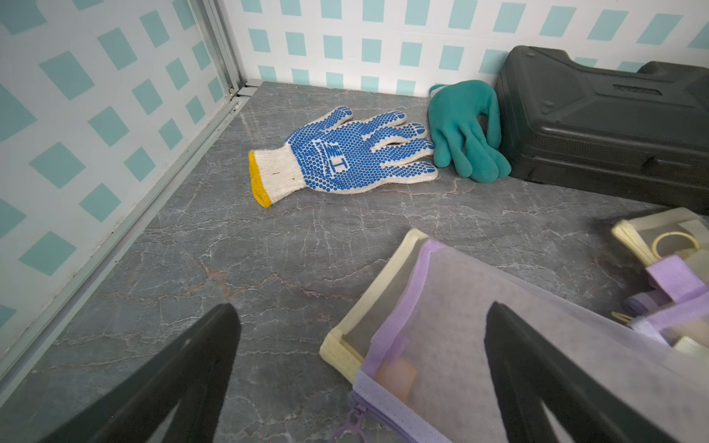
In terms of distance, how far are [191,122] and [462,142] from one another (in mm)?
380

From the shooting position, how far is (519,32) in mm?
332

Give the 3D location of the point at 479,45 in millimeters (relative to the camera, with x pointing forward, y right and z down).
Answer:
(349, 172, -225)

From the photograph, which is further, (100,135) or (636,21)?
(636,21)

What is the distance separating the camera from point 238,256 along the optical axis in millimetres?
211

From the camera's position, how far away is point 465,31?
0.341 meters

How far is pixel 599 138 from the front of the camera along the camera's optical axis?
21.8 centimetres

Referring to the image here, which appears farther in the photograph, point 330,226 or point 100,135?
point 100,135

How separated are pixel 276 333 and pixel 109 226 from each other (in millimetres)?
248

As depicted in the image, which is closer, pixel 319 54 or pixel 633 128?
pixel 633 128

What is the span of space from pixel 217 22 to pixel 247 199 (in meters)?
0.301

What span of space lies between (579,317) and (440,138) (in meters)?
0.197

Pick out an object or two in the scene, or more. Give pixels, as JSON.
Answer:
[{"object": "lilac-trimmed mesh pouch", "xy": [442, 307]}]

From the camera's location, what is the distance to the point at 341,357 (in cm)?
16.0

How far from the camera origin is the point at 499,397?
85 millimetres

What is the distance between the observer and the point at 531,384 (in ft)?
0.234

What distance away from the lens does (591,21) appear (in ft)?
1.024

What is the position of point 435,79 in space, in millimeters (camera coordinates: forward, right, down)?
(391, 123, -201)
